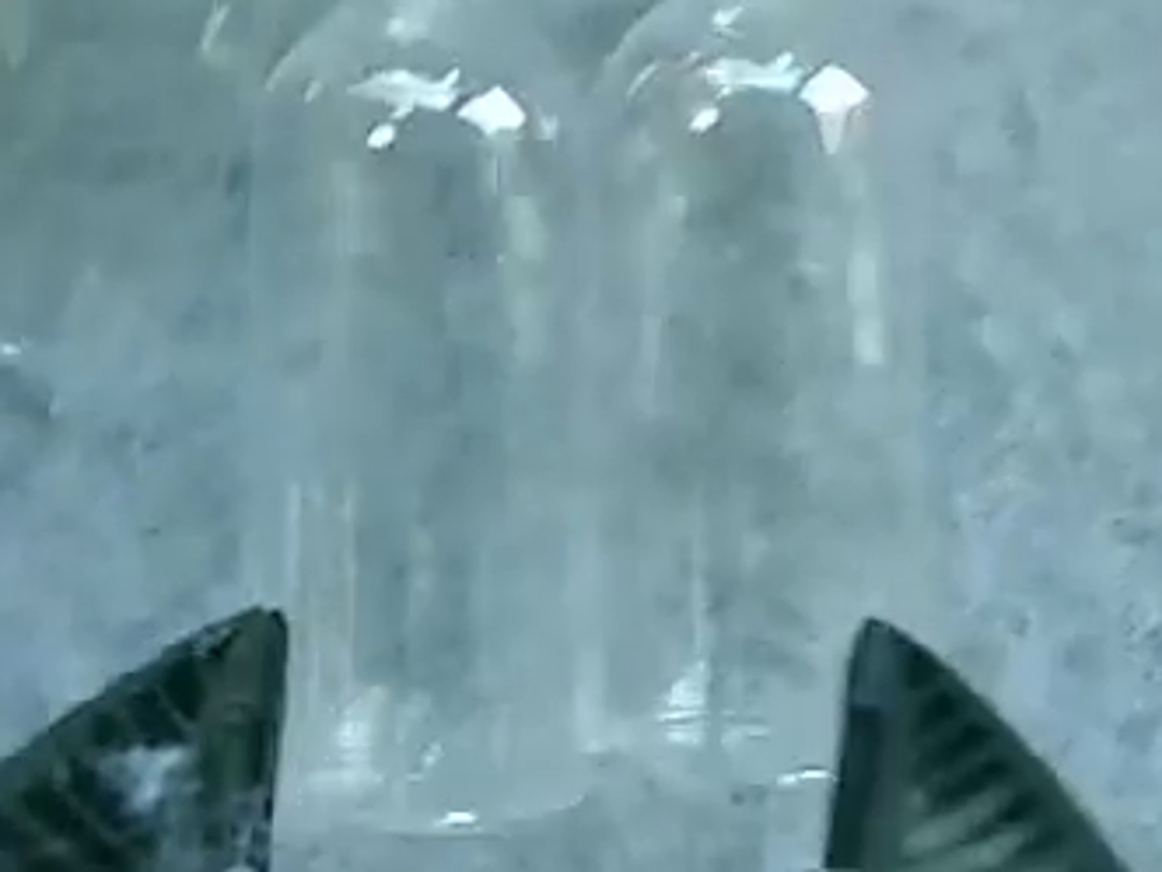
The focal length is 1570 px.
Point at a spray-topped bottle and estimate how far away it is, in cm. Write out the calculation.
Pixel: (747, 348)
Endpoints: (588, 329), (892, 323)
Size in pixels = sqrt((892 - 588)^2 + (329 - 323)^2) = 304 px
True size: about 4.3 cm
Distance from the camera = focal length * true size / size in pixels = 1570 * 4.3 / 304 = 22.2 cm
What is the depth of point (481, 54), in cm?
21.4
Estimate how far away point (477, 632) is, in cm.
21.1
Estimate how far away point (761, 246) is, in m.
0.218
